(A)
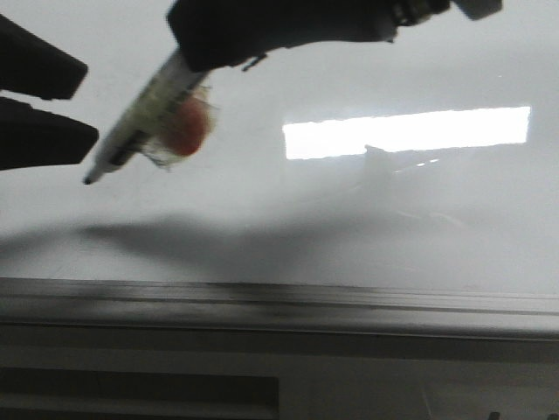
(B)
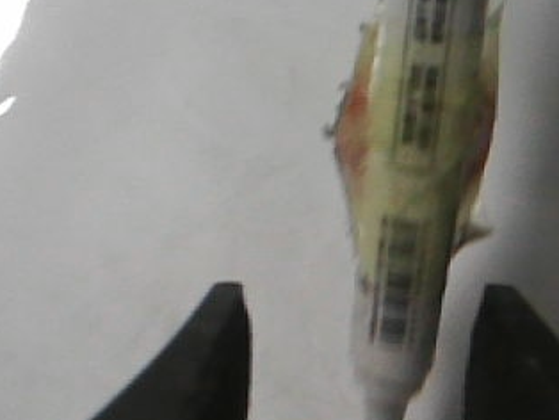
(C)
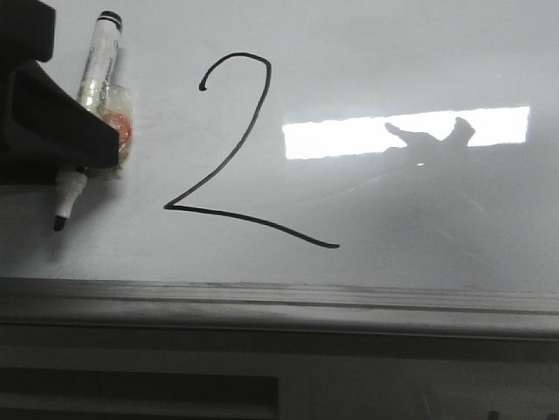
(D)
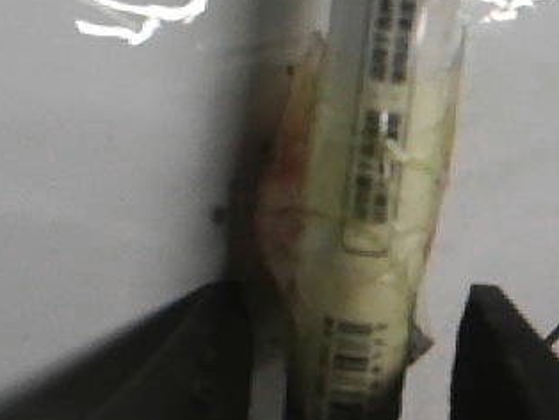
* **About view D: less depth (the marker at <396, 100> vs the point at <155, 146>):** the marker at <396, 100>
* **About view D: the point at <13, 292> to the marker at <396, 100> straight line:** 0.053 meters
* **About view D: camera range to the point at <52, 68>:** 0.102 meters
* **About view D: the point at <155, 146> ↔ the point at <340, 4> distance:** 0.033 meters
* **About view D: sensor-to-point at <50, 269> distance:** 0.111 meters
